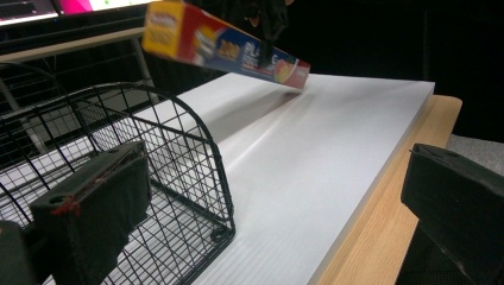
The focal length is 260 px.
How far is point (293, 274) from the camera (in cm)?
20.4
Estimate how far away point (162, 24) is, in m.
0.26
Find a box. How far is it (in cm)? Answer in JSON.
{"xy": [189, 38], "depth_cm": 27.0}
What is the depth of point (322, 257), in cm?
21.3
